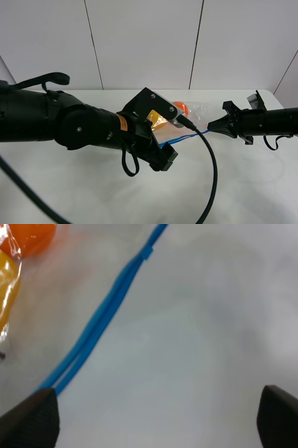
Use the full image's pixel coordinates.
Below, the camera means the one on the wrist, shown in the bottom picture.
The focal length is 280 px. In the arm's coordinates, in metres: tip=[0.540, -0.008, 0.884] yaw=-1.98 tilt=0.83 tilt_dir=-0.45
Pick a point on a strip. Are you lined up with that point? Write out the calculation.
Strip: at (103, 317)
Going straight down, the gripper lands at: (147, 436)
Offset right in the image ≈ -0.046 m
Offset up in the image ≈ 0.118 m
Image right, in the arm's axes = (cos(yaw), sin(yaw)) = (cos(-1.98), sin(-1.98)) = (-0.398, -0.917)
Image up, in the arm's axes = (-sin(yaw), cos(yaw)) = (0.917, -0.398)
Move = offset right × image right + offset up × image up = -0.046 × (-0.398, -0.917) + 0.118 × (0.917, -0.398) = (0.127, -0.005) m
Goal = tip + move = (0.540, -0.008) + (0.127, -0.005) = (0.667, -0.013) m
Length of the move = √(0.127² + (-0.005)²) = 0.127 m
Lined up (within 0.02 m)? 0.127 ≥ 0.02, so no
